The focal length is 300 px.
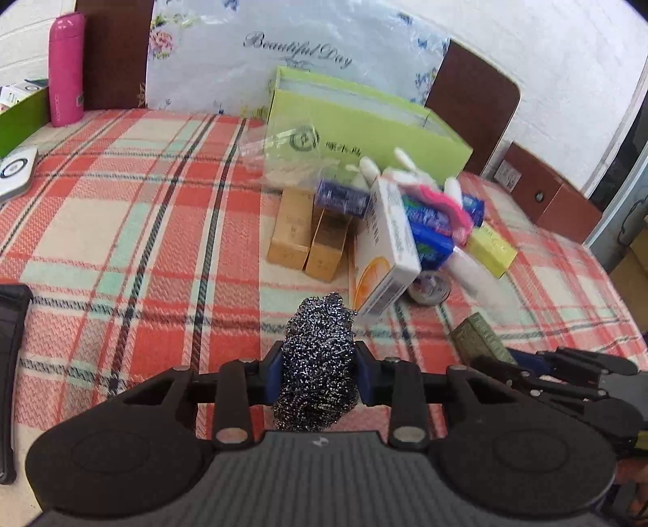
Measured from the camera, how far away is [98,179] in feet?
0.795

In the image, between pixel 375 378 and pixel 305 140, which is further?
pixel 305 140

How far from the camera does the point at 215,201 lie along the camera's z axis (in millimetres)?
271

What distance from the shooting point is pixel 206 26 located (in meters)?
0.314

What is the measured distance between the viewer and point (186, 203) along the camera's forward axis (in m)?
0.257

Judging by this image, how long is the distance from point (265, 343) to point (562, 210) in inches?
25.47

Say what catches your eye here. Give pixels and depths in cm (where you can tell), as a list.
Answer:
- pink bottle [65, 68]
- steel wool scourer [319, 320]: 14.7 cm
- plaid tablecloth [121, 226]: 21.6 cm

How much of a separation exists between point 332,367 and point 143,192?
0.811 ft

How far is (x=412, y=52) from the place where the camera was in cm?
38.7

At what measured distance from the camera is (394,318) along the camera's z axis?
235 millimetres

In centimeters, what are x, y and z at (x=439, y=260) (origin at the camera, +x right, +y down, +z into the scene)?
(10.6, -1.2, 25.2)

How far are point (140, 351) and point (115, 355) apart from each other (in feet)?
0.056

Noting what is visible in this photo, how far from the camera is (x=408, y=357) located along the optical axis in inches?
8.40

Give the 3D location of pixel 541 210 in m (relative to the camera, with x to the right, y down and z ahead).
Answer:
(0.449, -0.129, 0.480)

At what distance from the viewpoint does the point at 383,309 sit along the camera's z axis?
208 millimetres

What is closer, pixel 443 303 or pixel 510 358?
pixel 510 358

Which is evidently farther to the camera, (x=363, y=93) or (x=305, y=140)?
(x=363, y=93)

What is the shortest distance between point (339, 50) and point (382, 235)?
1.214 feet
